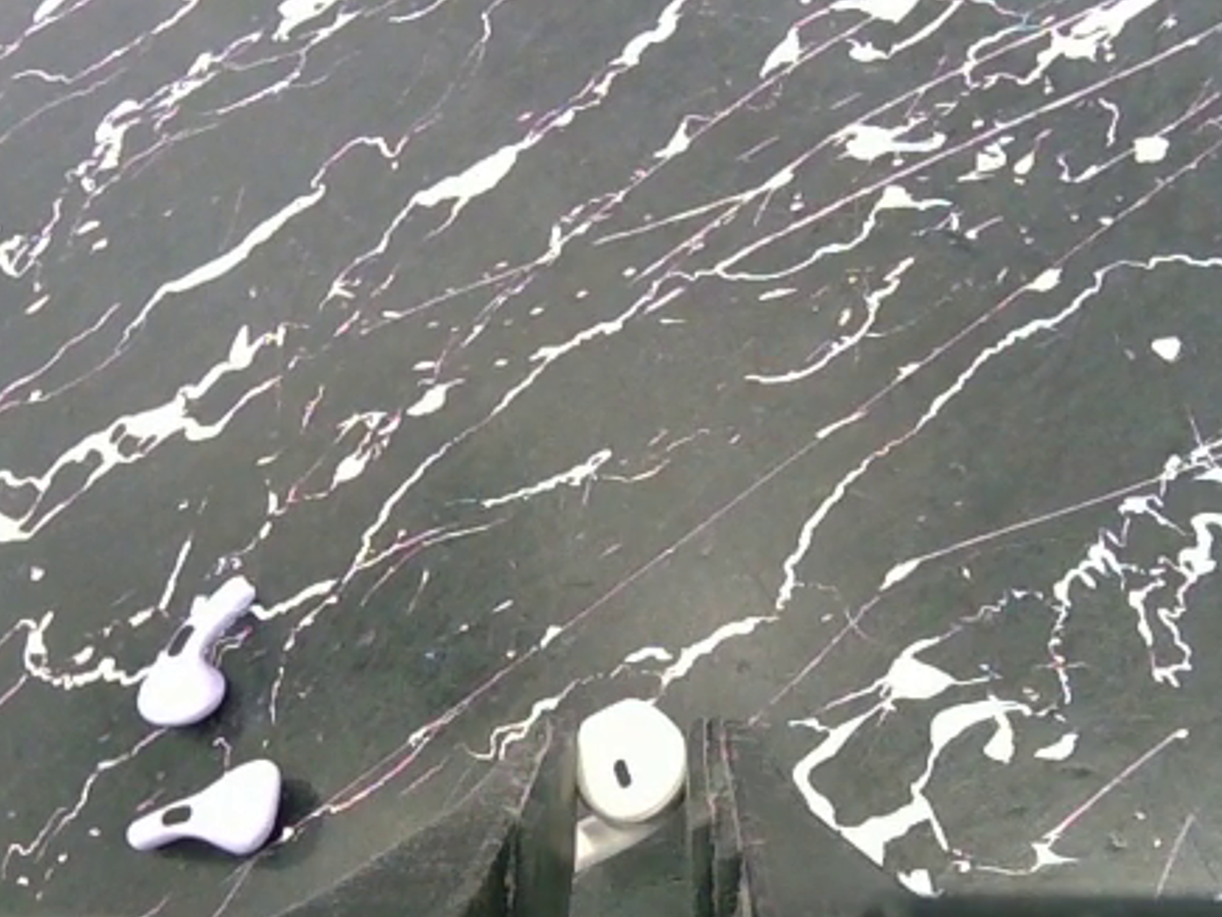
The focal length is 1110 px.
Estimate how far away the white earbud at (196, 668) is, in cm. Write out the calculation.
Actual size ~ 3.3 cm
Edge pixels: (159, 725), (250, 586)
Size in pixels = sqrt((250 - 159)**2 + (725 - 586)**2) = 166 px
Depth = focal length * actual size / size in pixels = 1110 * 3.3 / 166 = 22.1 cm
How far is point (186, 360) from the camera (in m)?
0.272
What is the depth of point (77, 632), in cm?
23.9
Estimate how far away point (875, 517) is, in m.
0.191
